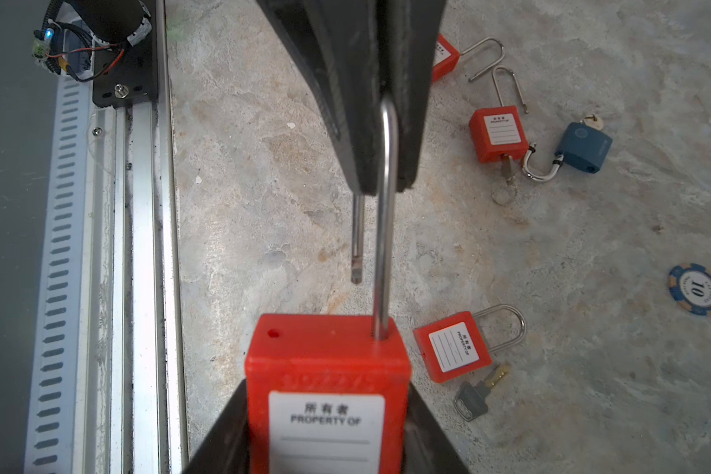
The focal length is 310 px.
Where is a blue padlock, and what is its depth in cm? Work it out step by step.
Location: (583, 148)
Edge pixels: (573, 167), (593, 128)
Span in the image = sqrt((593 - 573)^2 + (167 - 128)^2) = 44 px
Actual span ≈ 3.9 cm
Distance = focal length * actual span / span in the image = 310 * 3.9 / 44 = 27.5 cm
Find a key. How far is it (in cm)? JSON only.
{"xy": [475, 395], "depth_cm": 24.8}
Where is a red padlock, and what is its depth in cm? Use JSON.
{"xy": [325, 366], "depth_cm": 6.8}
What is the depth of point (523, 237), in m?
0.283
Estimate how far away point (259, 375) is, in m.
0.068
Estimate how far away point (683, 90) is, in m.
0.316
